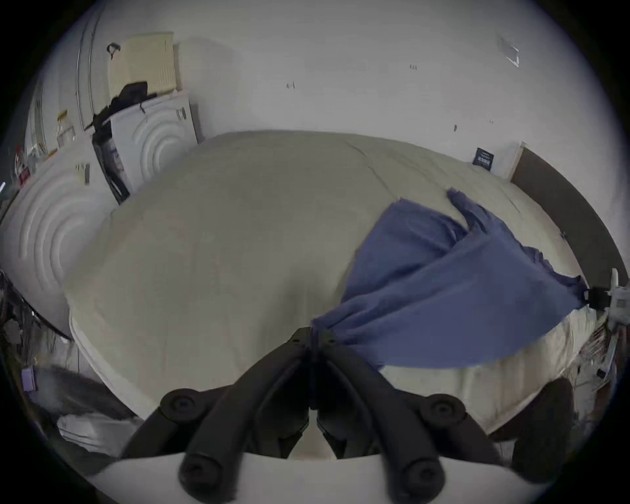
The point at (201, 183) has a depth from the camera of 42 cm.
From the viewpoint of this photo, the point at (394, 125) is 83 cm away.
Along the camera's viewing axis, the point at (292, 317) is 21 cm out.
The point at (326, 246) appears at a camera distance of 28 cm.
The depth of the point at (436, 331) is 17 cm.
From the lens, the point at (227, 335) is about 19 cm away.
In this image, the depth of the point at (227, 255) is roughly 26 cm.
